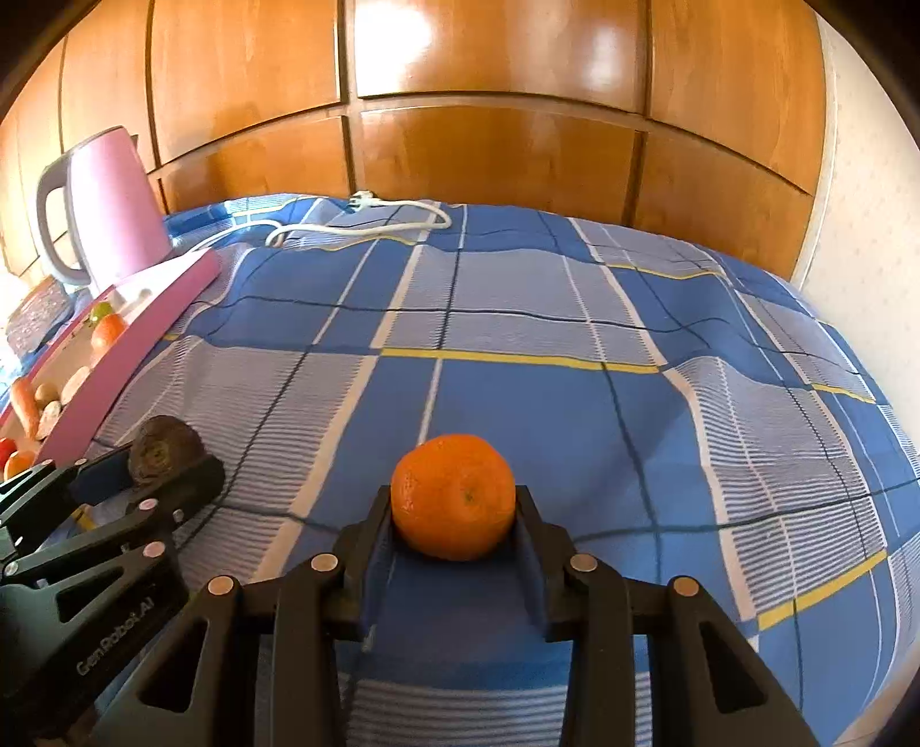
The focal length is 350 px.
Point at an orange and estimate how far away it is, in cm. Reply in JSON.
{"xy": [452, 488], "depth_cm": 9.6}
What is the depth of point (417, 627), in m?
0.090
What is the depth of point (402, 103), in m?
0.323
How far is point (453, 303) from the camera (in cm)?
22.9
